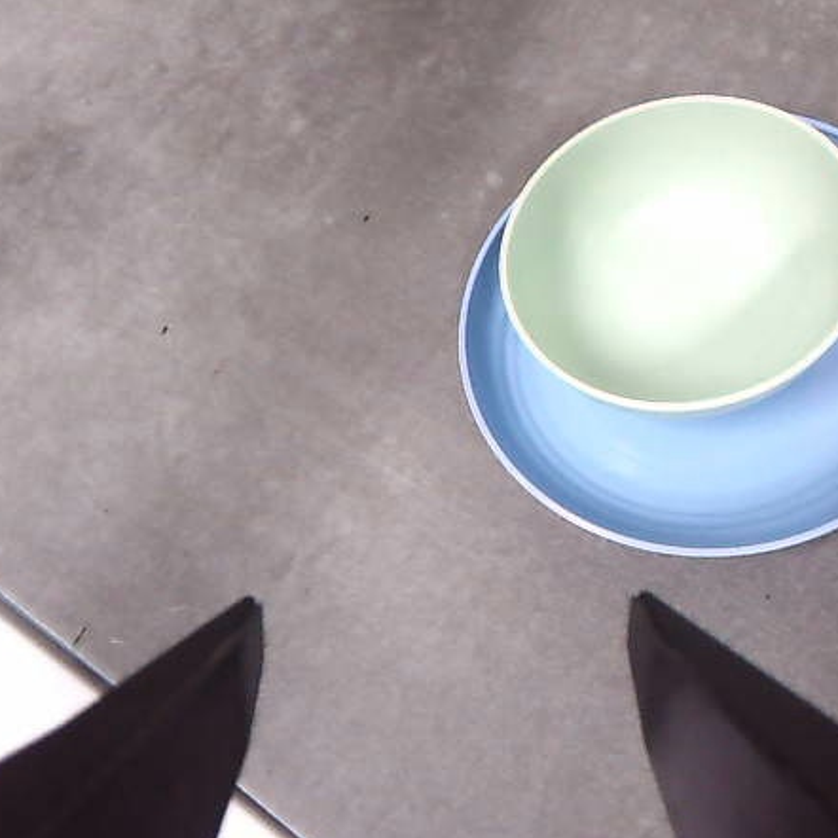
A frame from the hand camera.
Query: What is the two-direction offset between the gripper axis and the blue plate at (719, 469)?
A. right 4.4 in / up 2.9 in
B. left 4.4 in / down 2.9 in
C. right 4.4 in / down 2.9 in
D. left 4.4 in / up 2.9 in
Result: C.
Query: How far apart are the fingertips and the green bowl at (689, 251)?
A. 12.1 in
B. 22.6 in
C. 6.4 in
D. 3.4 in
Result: A.
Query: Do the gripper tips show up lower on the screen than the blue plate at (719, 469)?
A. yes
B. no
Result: A.
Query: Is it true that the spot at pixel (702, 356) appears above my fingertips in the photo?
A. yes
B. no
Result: A.
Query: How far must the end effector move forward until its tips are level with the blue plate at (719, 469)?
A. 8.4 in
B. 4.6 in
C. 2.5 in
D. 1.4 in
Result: A.
